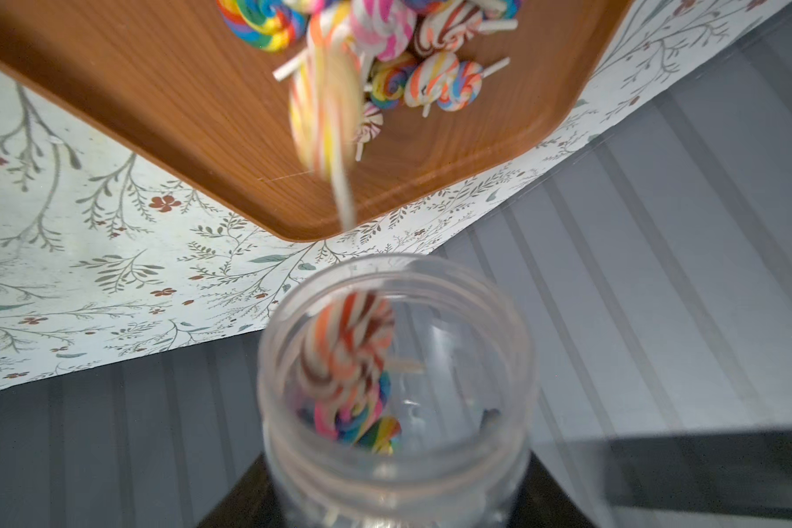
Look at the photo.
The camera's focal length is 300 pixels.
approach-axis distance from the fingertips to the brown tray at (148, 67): 2.0 inches
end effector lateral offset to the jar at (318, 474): left by 0.5 inches
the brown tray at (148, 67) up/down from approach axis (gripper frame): up by 3.8 inches
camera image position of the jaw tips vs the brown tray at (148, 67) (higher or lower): lower
